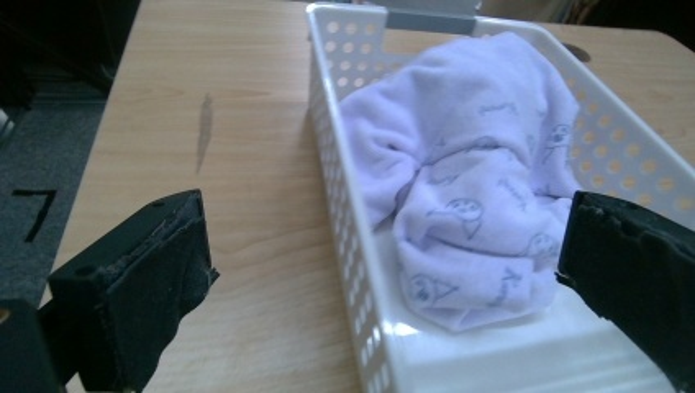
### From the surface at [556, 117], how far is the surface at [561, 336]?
Close to 15.0 cm.

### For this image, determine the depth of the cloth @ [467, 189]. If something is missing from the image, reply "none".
It's about 20.9 cm away.

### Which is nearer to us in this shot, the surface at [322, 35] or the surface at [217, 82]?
the surface at [322, 35]

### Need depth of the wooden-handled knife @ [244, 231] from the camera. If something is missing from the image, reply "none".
none

